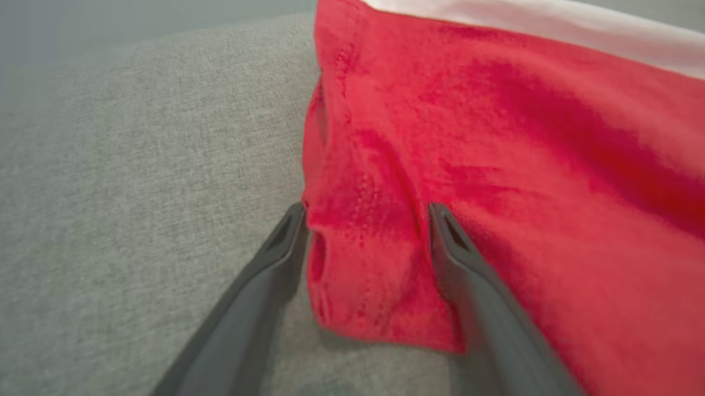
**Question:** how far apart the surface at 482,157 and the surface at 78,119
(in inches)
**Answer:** 7.0 inches

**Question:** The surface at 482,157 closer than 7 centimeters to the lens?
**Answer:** No

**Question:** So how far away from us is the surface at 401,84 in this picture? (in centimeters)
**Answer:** 13.7 centimeters

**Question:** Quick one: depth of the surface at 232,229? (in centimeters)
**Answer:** 9.7 centimeters

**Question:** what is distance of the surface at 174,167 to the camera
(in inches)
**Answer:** 4.4 inches

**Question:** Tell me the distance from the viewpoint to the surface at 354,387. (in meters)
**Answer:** 0.073 meters

